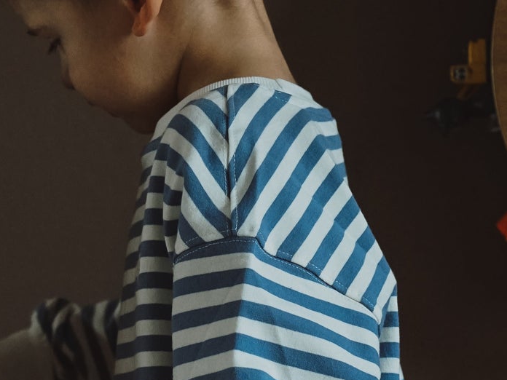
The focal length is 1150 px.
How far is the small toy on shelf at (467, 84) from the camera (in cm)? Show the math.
Edges: (469, 41), (469, 122)
Physical size ≈ 8.5 cm
Apparent size = 122 - 41 = 81 px
Distance from the camera = focal length * physical size / apparent size = 1150 * 8.5 / 81 = 120.7 cm
